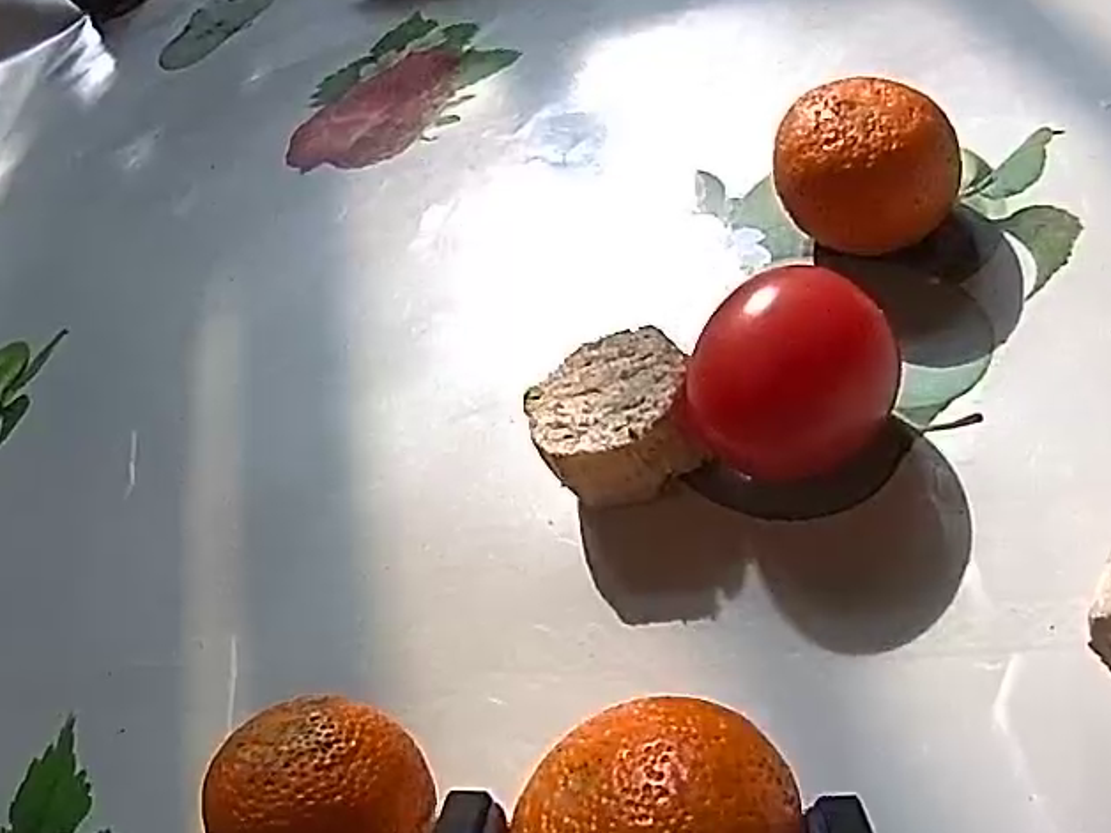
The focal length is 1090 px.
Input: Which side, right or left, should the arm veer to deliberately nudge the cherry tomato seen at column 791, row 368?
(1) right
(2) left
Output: 1
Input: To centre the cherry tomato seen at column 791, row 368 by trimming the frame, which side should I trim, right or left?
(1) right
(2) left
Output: 2
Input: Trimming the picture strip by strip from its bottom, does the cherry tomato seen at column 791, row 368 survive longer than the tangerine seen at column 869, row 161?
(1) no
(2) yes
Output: 1
